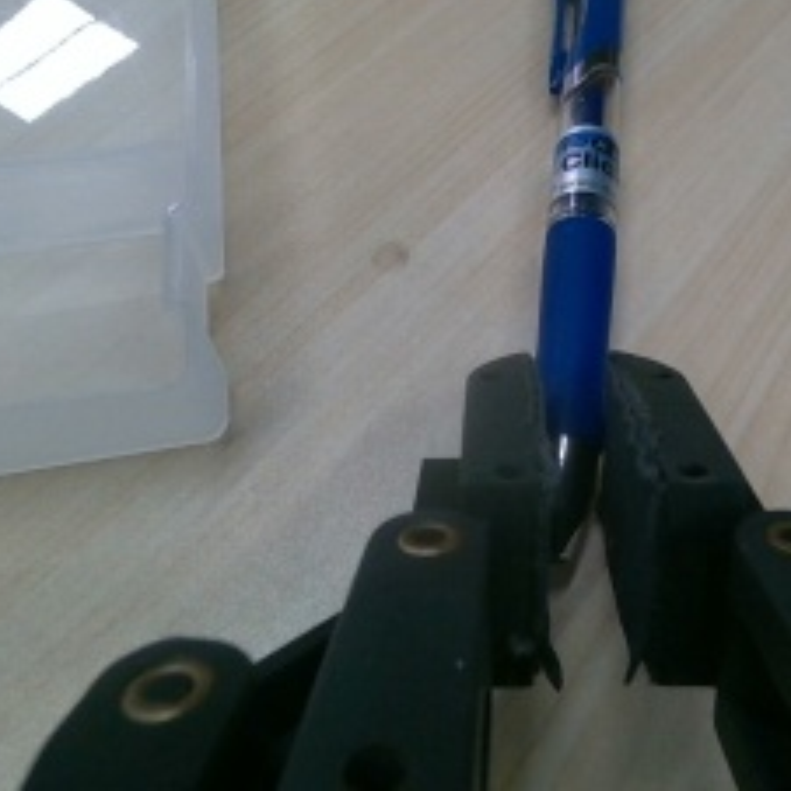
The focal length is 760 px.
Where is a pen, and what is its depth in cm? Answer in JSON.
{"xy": [582, 404], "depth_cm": 9.8}
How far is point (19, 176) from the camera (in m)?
0.123
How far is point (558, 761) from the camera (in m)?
0.097
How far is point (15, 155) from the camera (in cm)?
13.7
